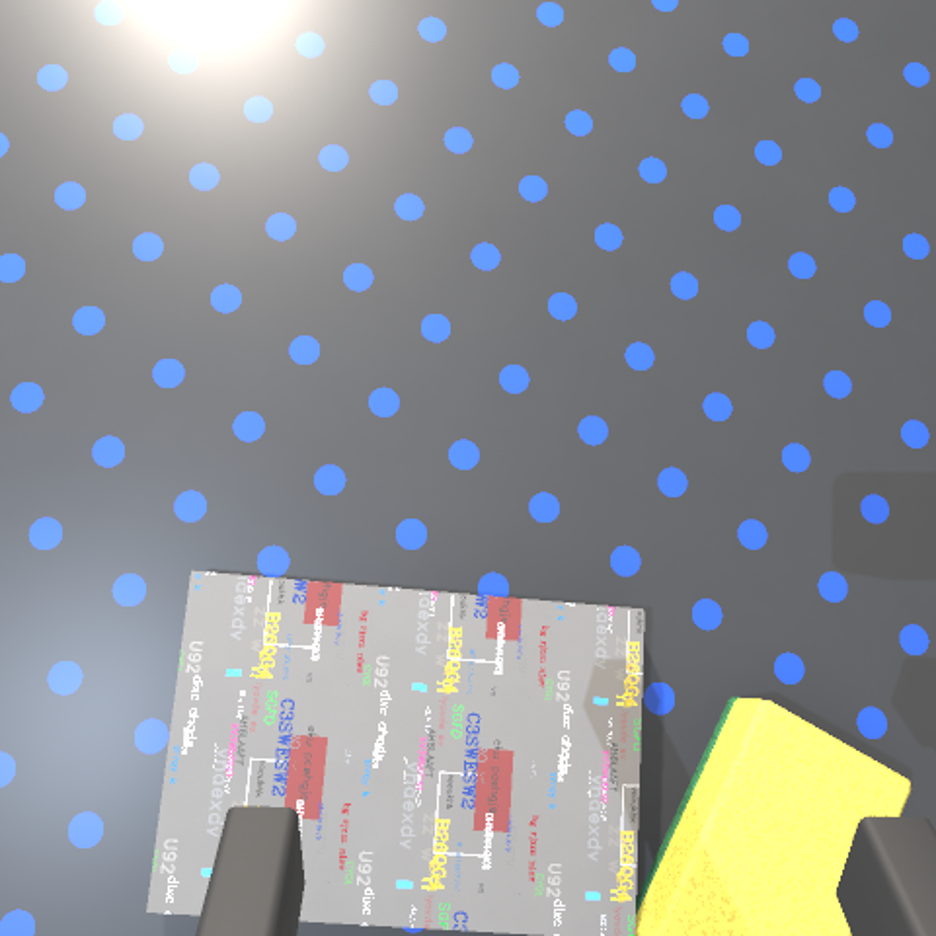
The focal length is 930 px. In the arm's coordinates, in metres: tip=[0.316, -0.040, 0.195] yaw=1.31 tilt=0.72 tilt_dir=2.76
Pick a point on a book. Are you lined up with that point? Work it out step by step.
Book: at (412, 753)
Spot straight below the gripper: (428, 728)
Offset right in the image: about -0.006 m
Offset up in the image: about -0.009 m
Image right, in the arm's axes = (cos(yaw), sin(yaw)) = (cos(1.31), sin(1.31)) = (0.258, 0.966)
Image up, in the arm's axes = (-sin(yaw), cos(yaw)) = (-0.966, 0.258)
Move = offset right * image right + offset up * image up = -0.006 * (0.258, 0.966) + (-0.009) * (-0.966, 0.258) = (0.007, -0.008) m
Goal = tip + move = (0.316, -0.040) + (0.007, -0.008) = (0.323, -0.048) m
Length of the move = sqrt(0.007^2 + (-0.008)^2) = 0.011 m
Lined up (within 0.02 m)? 0.011 < 0.02, so yes
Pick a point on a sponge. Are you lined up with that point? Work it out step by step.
Sponge: at (765, 829)
Spot straight below the gripper: (428, 728)
Offset right in the image: about 0.124 m
Offset up in the image: about -0.033 m
Image right, in the arm's axes = (cos(yaw), sin(yaw)) = (cos(1.31), sin(1.31)) = (0.258, 0.966)
Image up, in the arm's axes = (-sin(yaw), cos(yaw)) = (-0.966, 0.258)
Move = offset right * image right + offset up * image up = 0.124 * (0.258, 0.966) + (-0.033) * (-0.966, 0.258) = (0.064, 0.111) m
Goal = tip + move = (0.316, -0.040) + (0.064, 0.111) = (0.380, 0.071) m
Length of the move = sqrt(0.064^2 + 0.111^2) = 0.128 m
Lined up (within 0.02 m)? 0.128 >= 0.02, so no
